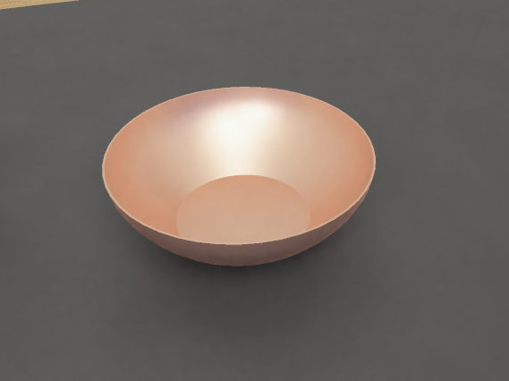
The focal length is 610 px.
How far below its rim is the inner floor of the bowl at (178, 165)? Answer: 52mm
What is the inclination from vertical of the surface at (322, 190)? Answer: 47 degrees
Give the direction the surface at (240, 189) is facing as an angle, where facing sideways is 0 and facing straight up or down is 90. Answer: 90 degrees
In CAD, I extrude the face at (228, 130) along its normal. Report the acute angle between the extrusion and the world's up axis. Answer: 52 degrees
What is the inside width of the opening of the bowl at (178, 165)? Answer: 167mm
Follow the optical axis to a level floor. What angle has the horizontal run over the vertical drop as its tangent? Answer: 52 degrees
